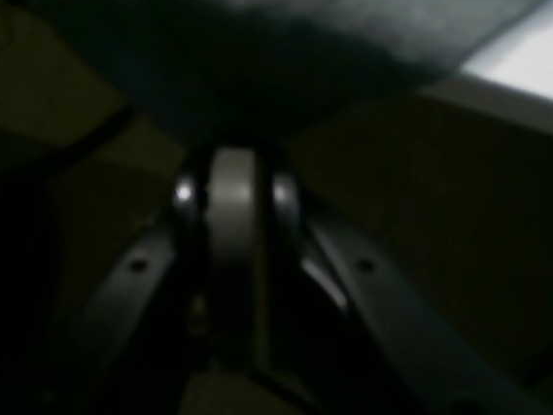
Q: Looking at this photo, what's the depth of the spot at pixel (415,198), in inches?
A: approx. 34.6 in
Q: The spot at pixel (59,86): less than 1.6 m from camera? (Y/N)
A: Y
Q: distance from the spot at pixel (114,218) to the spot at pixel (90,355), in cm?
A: approx. 83.0 cm
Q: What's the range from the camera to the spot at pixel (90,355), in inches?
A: approx. 2.5 in
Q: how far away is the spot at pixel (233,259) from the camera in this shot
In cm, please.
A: approx. 8.7 cm
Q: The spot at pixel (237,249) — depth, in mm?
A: approx. 87 mm
